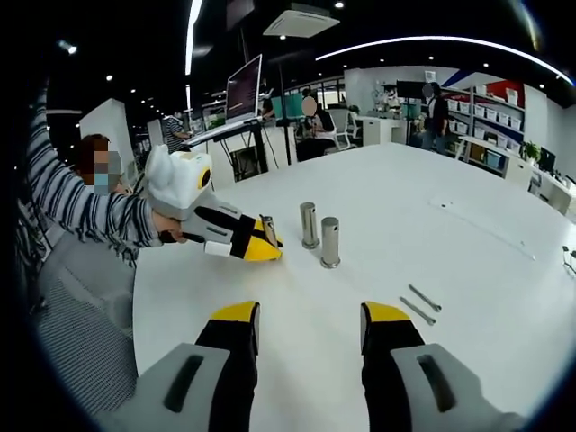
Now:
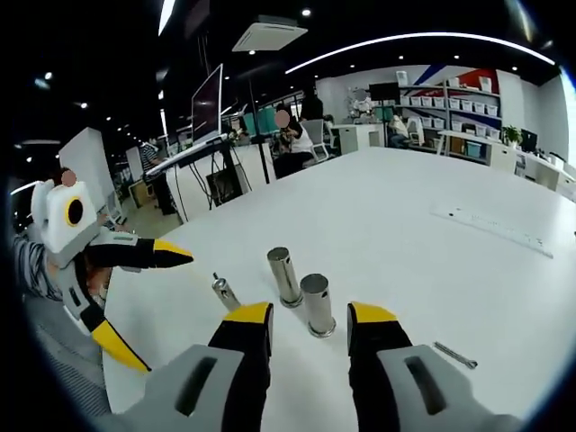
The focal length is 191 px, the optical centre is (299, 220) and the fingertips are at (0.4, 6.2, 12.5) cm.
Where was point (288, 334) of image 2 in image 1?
[305, 271]
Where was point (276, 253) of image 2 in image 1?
[306, 205]
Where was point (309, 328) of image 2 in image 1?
[321, 262]
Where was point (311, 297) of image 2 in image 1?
[326, 231]
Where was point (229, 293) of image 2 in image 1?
[271, 228]
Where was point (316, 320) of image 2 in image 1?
[327, 255]
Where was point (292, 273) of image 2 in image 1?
[314, 222]
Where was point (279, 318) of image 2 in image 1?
[300, 256]
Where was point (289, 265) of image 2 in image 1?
[313, 215]
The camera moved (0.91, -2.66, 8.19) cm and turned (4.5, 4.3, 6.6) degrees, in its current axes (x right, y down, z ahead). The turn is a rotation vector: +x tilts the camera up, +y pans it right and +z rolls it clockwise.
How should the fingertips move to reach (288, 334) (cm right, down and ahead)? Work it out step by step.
Same point in image 1: (305, 271)
Lens distortion: too large to triangulate
Depth ~ 15.1 cm
Right of the camera ~ -1.0 cm
Down from the camera ~ 10.4 cm
From the fingertips = (right, down, depth) - fingertips = (-1.0, 10.4, 15.1) - (0.4, 6.2, 12.5) = (-1.4, 4.2, 2.6) cm
If I closed now, would that point be between the fingertips? no
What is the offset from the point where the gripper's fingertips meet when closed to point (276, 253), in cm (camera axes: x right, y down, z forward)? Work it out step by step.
Same point in image 1: (306, 205)
Lens distortion: small
Without the rotation = (306, 205) rotated by (-4.5, -4.3, -6.6) degrees = (291, 220)
Parallax in y = 220 - 253 = -33 px
Pixels from centre = 220 - 220 = 0 px
Depth = (focal length * move down - pixels from centre * move ahead) / parallax = (191 * (-2.66) - 0 * 8.19) / (-33) = (-508.06 - 0) / (-33) = -508.06 / (-33) = 15.4 cm
Right of the camera = (x - centre x) * depth / focal length = (276 - 299) * 15.4 / 191 = -1.9 cm
Down from the camera = (y - centre y) * depth / focal length = (253 - 220) * 15.4 / 191 = 2.7 cm
From the fingertips = (right, down, depth) - fingertips = (-1.9, 2.7, 15.4) - (0.4, 6.2, 12.5) = (-2.3, -3.5, 2.9) cm
If I closed now, would that point be between the fingertips? no
